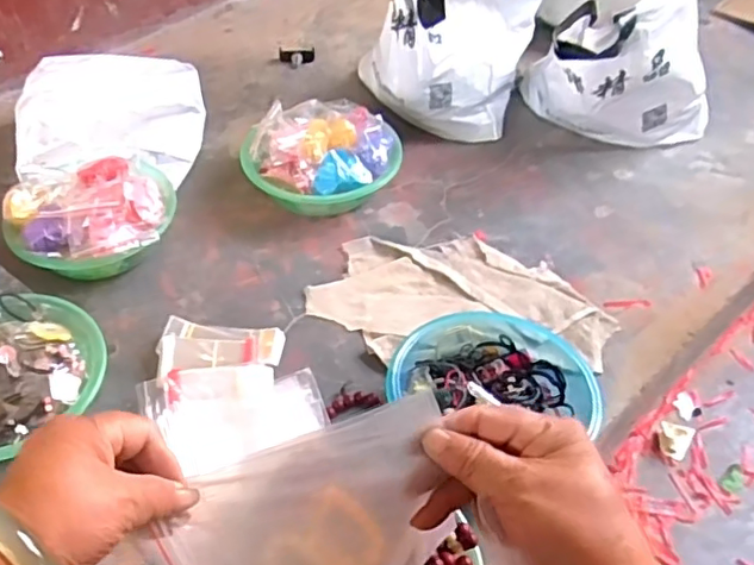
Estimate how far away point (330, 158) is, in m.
0.972
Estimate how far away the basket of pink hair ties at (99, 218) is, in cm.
96.5
